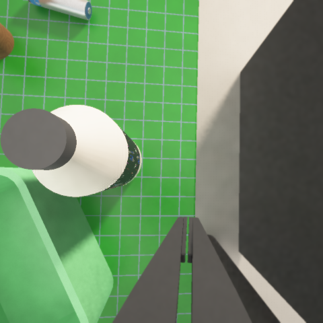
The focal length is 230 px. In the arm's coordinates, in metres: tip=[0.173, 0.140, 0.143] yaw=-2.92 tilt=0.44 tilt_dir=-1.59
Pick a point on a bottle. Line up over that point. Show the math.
Bottle: pixel (57, 145)
Going straight down, the gripper lands at: (174, 191)
Gap right in the picture ≈ -0.065 m
Gap up in the picture ≈ 0.034 m
Picture right, in the arm's axes = (cos(yaw), sin(yaw)) = (cos(-2.92), sin(-2.92)) = (-0.976, -0.220)
Picture up, in the arm's axes = (-sin(yaw), cos(yaw)) = (0.220, -0.976)
Move = gap right × picture right + gap up × picture up = -0.065 × (-0.976, -0.220) + 0.034 × (0.220, -0.976) = (0.071, -0.019) m
Goal = tip + move = (0.173, 0.140) + (0.071, -0.019) = (0.244, 0.121) m
Length of the move = √(0.071² + (-0.019)²) = 0.073 m
Lined up before moving (within 0.02 m)? 0.073 ≥ 0.02, so no
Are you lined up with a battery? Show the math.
Battery: pixel (67, 6)
Going straight down, the gripper lands at: (174, 191)
Gap right in the picture ≈ -0.138 m
Gap up in the picture ≈ 0.219 m
Picture right, in the arm's axes = (cos(yaw), sin(yaw)) = (cos(-2.92), sin(-2.92)) = (-0.976, -0.220)
Picture up, in the arm's axes = (-sin(yaw), cos(yaw)) = (0.220, -0.976)
Move = gap right × picture right + gap up × picture up = -0.138 × (-0.976, -0.220) + 0.219 × (0.220, -0.976) = (0.183, -0.183) m
Goal = tip + move = (0.173, 0.140) + (0.183, -0.183) = (0.356, -0.043) m
Length of the move = √(0.183² + (-0.183)²) = 0.259 m
Lined up (within 0.02 m)? 0.259 ≥ 0.02, so no
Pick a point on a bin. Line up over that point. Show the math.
Bin: pixel (23, 257)
Going straight down, the gripper lands at: (174, 191)
Gap right in the picture ≈ -0.173 m
Gap up in the picture ≈ -0.083 m
Picture right, in the arm's axes = (cos(yaw), sin(yaw)) = (cos(-2.92), sin(-2.92)) = (-0.976, -0.220)
Picture up, in the arm's axes = (-sin(yaw), cos(yaw)) = (0.220, -0.976)
Move = gap right × picture right + gap up × picture up = -0.173 × (-0.976, -0.220) + (-0.083) × (0.220, -0.976) = (0.151, 0.119) m
Goal = tip + move = (0.173, 0.140) + (0.151, 0.119) = (0.324, 0.259) m
Length of the move = √(0.151² + 0.119²) = 0.192 m
Lined up before moving (within 0.02 m)? 0.192 ≥ 0.02, so no
